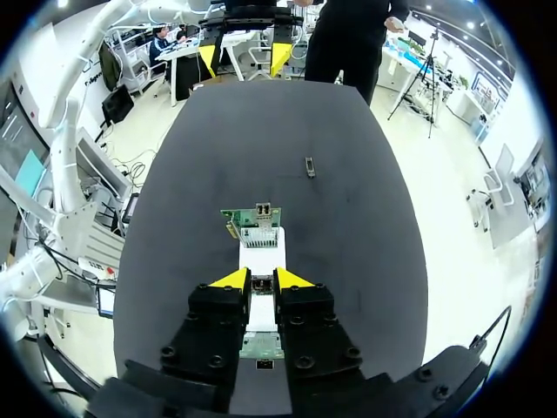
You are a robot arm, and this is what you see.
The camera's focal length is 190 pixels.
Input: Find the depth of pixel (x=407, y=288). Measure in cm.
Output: 25.5
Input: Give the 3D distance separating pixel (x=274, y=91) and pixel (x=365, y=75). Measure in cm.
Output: 61.9
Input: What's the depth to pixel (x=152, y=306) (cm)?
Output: 26.5
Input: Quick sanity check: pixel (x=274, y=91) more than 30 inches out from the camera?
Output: Nope.
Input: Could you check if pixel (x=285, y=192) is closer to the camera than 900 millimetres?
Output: Yep.
